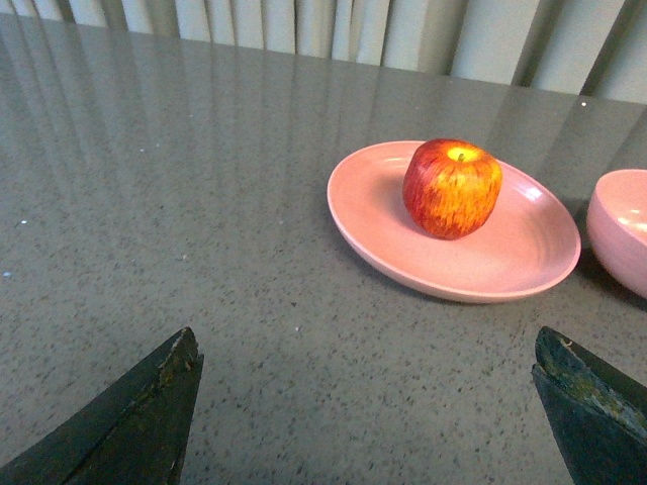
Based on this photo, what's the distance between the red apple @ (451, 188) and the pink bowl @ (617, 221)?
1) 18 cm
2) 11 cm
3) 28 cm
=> 2)
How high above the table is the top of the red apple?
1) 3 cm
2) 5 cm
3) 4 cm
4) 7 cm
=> 4)
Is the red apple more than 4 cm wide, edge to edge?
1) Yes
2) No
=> 1)
